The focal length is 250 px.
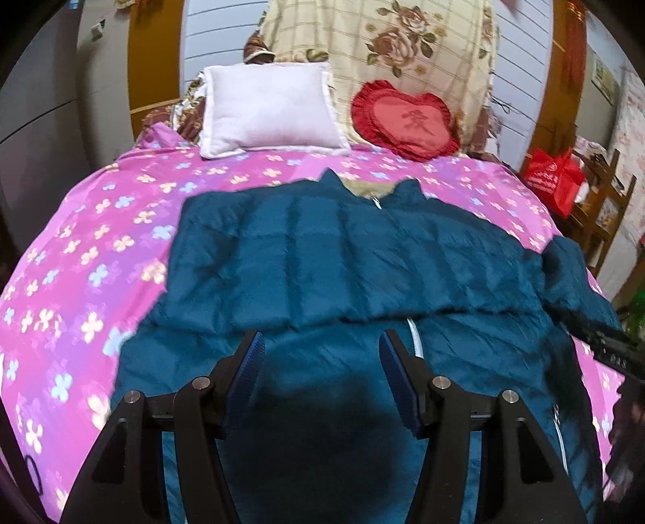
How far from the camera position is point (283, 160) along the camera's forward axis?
543 millimetres

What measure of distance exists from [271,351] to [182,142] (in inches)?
28.65

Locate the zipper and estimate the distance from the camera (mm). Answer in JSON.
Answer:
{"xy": [415, 335], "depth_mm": 217}

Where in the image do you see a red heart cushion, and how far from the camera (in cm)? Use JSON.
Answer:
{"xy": [403, 121], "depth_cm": 75.2}

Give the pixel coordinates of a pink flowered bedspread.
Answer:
(81, 262)

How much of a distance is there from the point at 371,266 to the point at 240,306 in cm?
12.6

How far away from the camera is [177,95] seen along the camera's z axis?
2.511 ft

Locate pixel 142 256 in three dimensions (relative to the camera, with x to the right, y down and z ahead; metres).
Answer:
(-0.247, -0.018, 0.274)

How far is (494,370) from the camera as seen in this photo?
0.181 metres

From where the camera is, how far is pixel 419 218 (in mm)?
314

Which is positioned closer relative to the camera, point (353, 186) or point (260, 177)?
point (353, 186)

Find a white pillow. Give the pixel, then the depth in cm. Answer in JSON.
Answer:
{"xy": [270, 109], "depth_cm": 55.8}

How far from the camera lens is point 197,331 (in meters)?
0.186

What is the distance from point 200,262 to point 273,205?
4.95 inches

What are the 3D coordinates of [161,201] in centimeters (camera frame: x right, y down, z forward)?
(-29.9, -12.7, 37.6)

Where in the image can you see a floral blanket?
[383,48]

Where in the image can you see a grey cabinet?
[40, 121]

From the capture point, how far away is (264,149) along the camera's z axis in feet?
1.907

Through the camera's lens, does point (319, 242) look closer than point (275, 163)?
Yes

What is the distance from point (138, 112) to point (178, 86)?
0.883ft

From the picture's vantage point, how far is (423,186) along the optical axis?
52.3 cm

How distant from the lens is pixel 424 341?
0.696 feet

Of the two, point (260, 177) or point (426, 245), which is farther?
point (260, 177)
